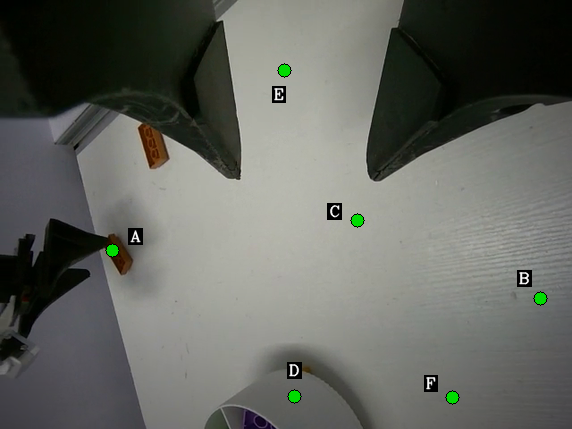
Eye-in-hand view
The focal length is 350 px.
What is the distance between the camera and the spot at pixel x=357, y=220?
31.8 cm
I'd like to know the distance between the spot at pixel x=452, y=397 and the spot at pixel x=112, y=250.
52.5 cm
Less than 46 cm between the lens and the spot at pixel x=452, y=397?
yes
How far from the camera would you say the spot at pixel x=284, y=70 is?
34.8 cm
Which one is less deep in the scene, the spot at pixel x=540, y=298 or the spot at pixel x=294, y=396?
the spot at pixel x=540, y=298
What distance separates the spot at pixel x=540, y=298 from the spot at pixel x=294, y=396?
21.0 cm
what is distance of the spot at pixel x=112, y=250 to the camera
57.4 cm
